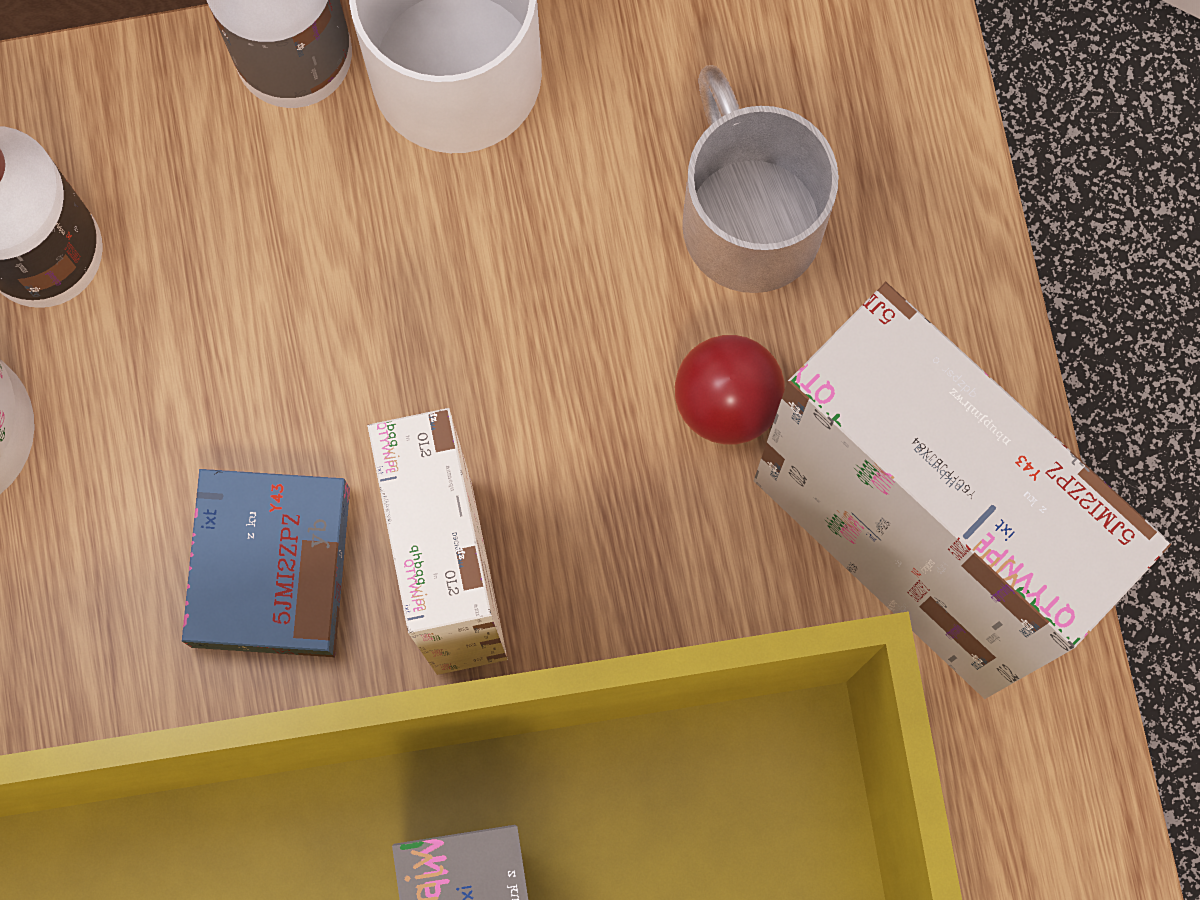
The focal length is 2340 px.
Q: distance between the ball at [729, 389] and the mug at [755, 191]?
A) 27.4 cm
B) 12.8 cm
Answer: B) 12.8 cm
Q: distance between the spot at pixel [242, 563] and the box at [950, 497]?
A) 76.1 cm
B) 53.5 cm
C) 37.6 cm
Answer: C) 37.6 cm
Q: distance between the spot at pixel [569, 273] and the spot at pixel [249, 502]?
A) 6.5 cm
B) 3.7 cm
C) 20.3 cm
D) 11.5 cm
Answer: C) 20.3 cm
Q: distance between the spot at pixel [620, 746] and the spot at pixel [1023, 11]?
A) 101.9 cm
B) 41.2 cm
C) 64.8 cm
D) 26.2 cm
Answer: A) 101.9 cm
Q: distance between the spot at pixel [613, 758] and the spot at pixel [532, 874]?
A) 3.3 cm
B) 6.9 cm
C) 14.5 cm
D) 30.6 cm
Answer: B) 6.9 cm
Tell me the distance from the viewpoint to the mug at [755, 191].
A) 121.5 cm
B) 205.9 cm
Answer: A) 121.5 cm
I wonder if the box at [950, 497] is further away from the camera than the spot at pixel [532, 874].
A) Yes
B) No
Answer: B) No
